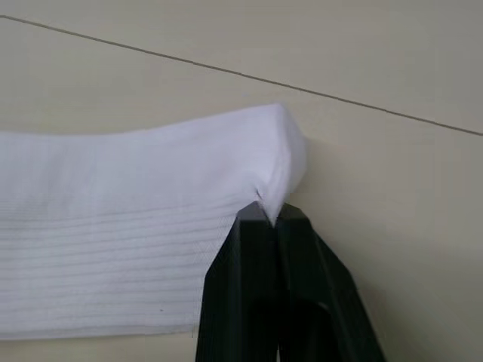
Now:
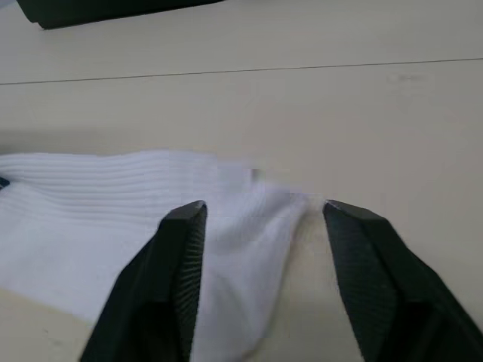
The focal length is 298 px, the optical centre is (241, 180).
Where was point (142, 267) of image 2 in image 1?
on the gripper
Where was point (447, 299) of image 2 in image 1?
on the gripper
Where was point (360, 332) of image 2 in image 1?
on the gripper
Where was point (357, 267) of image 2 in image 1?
on the gripper
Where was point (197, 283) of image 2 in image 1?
on the gripper
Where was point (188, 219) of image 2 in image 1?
on the gripper
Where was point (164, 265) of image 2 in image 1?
on the gripper
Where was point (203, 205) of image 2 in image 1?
on the gripper
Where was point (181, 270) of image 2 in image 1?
on the gripper
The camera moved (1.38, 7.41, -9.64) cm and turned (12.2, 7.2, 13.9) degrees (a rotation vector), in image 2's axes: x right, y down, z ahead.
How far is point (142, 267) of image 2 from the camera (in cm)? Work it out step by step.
Match in image 1: it moves with the camera, so can't triangulate
Depth ≈ 6.4 cm
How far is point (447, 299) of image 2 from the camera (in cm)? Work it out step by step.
Match in image 1: it moves with the camera, so can't triangulate
Depth ≈ 5.8 cm
